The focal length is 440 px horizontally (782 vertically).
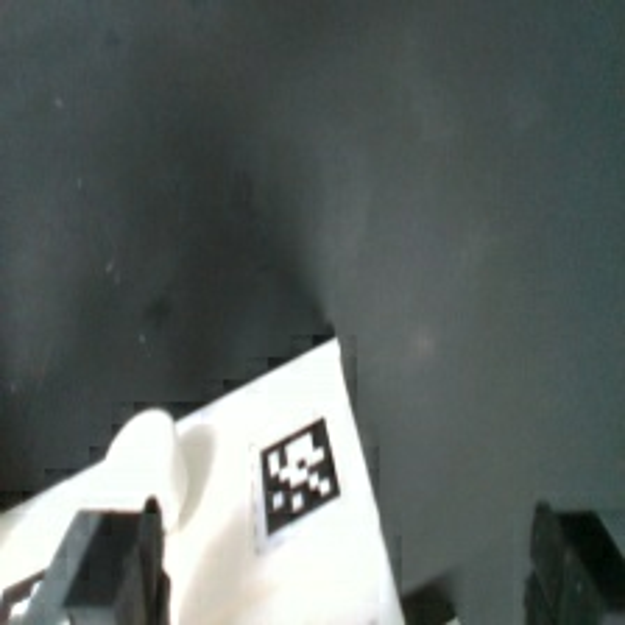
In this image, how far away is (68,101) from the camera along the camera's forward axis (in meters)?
0.12

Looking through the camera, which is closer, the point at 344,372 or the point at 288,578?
the point at 288,578

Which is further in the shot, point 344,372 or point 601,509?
point 601,509

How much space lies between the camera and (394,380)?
16.1 centimetres

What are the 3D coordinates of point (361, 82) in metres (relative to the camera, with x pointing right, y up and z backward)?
(0.013, 0.037, -0.130)

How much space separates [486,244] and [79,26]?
12.9cm

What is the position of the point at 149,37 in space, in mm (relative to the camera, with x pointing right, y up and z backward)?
(-44, 40, -116)

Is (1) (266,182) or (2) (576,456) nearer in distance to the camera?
(1) (266,182)

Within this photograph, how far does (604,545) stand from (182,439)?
11.4 centimetres

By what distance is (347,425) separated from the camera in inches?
5.21

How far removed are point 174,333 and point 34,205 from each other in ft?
0.14

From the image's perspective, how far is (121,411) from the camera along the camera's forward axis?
0.468 feet

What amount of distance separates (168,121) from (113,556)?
7.2cm

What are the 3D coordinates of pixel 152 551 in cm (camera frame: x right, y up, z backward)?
(-3.0, -2.5, -8.2)

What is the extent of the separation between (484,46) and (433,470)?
0.301 feet

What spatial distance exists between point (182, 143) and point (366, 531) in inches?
3.08

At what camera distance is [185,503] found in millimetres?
127

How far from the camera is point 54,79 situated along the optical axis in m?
0.11

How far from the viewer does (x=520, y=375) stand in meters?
0.17

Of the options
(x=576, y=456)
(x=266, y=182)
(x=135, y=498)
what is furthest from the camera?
(x=576, y=456)

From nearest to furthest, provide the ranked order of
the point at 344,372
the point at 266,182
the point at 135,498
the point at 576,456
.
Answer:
the point at 135,498
the point at 266,182
the point at 344,372
the point at 576,456

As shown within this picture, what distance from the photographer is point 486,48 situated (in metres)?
0.14

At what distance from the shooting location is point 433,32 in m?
0.13
